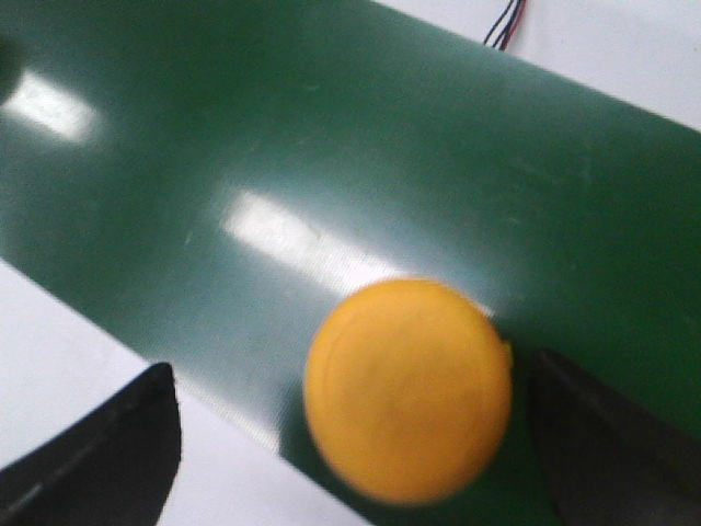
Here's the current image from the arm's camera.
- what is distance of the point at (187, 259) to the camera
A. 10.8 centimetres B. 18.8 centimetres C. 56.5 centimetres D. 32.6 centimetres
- B.
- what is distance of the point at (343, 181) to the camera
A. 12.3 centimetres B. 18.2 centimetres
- B.
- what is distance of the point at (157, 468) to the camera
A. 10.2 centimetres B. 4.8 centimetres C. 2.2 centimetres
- A.
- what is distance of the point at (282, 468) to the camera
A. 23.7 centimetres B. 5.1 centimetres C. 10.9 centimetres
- A.
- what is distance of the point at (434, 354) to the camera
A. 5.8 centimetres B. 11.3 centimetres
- B.
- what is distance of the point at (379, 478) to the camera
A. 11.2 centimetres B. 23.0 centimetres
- A.
